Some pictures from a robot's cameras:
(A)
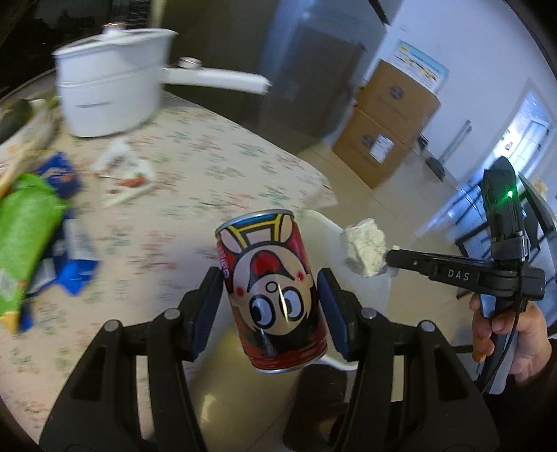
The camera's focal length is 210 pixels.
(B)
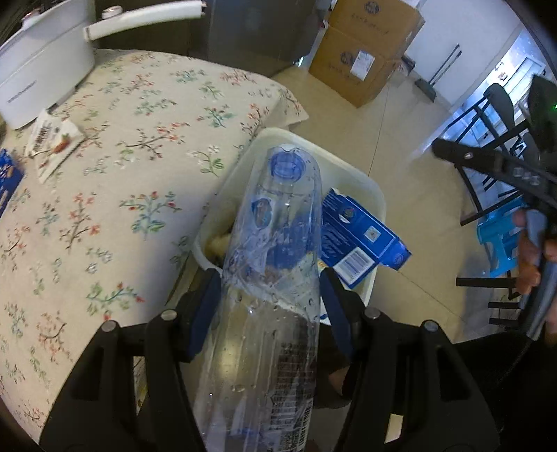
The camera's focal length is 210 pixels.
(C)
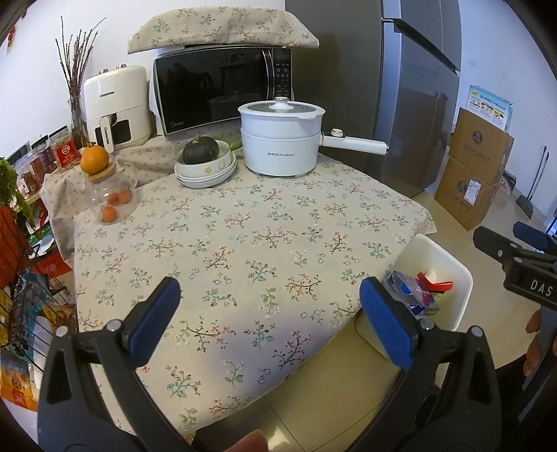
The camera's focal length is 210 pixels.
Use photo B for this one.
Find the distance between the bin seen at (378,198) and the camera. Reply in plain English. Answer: It's 300 mm away.
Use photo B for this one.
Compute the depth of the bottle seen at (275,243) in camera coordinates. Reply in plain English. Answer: Close to 108 mm.
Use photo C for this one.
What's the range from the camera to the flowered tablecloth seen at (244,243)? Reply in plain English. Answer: It's about 392 mm away.
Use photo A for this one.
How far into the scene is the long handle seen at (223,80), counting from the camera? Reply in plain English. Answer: Its depth is about 336 mm.
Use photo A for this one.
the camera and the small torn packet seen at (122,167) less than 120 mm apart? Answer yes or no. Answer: no
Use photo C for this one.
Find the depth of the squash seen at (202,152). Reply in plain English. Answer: Around 500 mm.
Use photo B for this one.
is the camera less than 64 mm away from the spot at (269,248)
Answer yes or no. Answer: no
